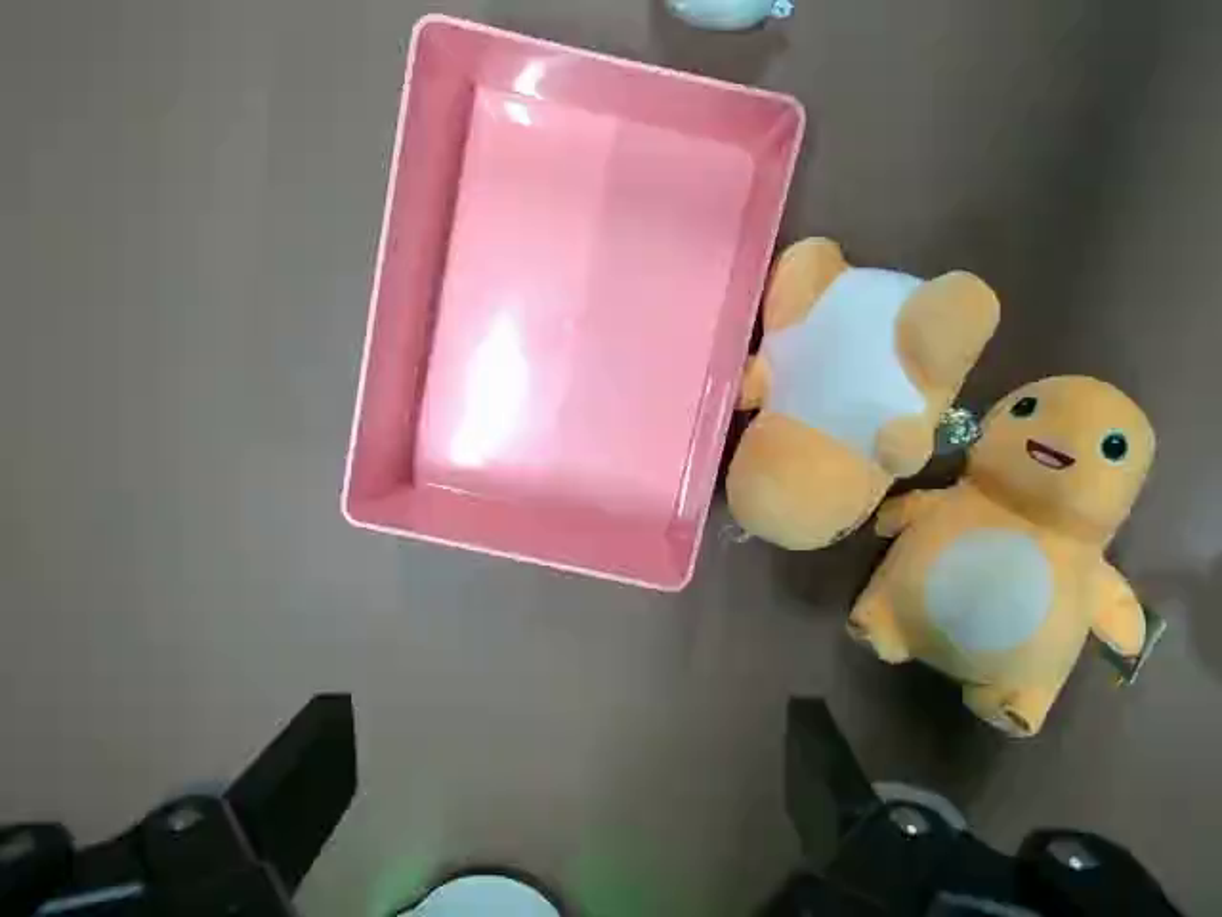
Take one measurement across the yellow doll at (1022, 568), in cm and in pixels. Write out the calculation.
Physical span ≈ 21.1 cm
Opposite edges: (918, 659), (1154, 453)
Span in the image = √((1154 − 918)² + (659 − 453)²) = 313 px
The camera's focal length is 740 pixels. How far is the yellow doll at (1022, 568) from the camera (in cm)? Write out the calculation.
Distance = focal length × physical span ÷ span in the image = 740 × 21.1 ÷ 313 = 49.9 cm
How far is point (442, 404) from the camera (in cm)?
57.6
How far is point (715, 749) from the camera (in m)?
0.638
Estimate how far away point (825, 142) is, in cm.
54.1
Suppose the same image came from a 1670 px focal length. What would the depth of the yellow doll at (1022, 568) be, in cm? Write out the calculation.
Distance = focal length × physical span ÷ span in the image = 1670 × 21.1 ÷ 313 = 112.6 cm
